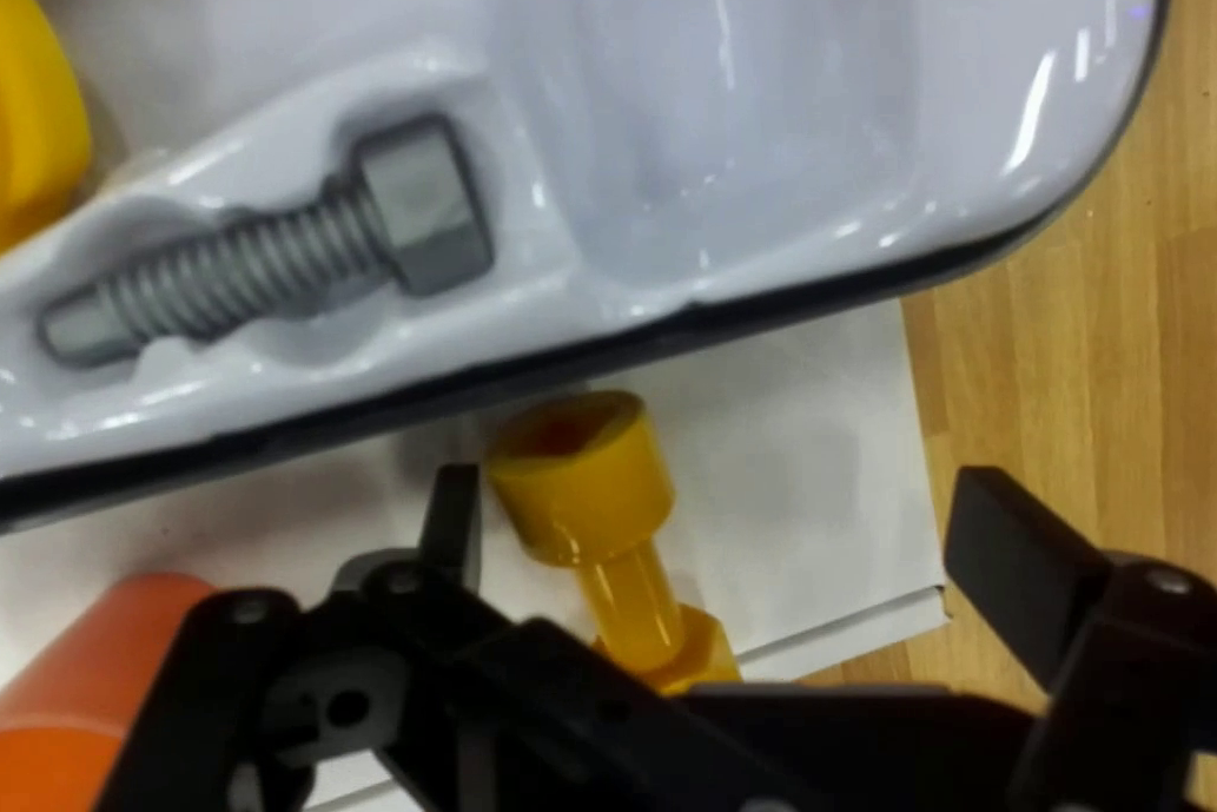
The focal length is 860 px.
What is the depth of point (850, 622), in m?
0.18
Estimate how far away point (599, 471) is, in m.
0.14
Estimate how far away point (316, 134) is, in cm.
9.7
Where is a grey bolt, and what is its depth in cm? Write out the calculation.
Location: (275, 259)
Endpoints: (38, 334), (472, 190)
Size in the image = sqrt((472 - 38)^2 + (334 - 190)^2) = 457 px
True size: about 5.4 cm
Depth = focal length * true size / size in the image = 860 * 5.4 / 457 = 10.2 cm
